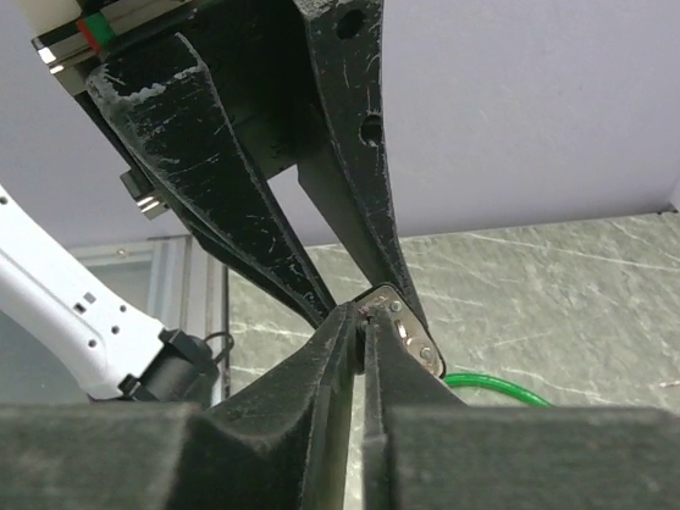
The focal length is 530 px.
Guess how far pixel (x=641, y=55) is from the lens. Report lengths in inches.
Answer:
25.0 inches
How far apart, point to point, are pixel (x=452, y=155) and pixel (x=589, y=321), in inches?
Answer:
10.9 inches
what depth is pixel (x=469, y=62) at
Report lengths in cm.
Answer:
60.8 centimeters
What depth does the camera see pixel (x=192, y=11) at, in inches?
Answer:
4.4 inches
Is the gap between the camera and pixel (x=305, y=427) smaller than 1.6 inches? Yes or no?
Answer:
no
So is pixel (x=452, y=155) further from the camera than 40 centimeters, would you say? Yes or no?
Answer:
yes
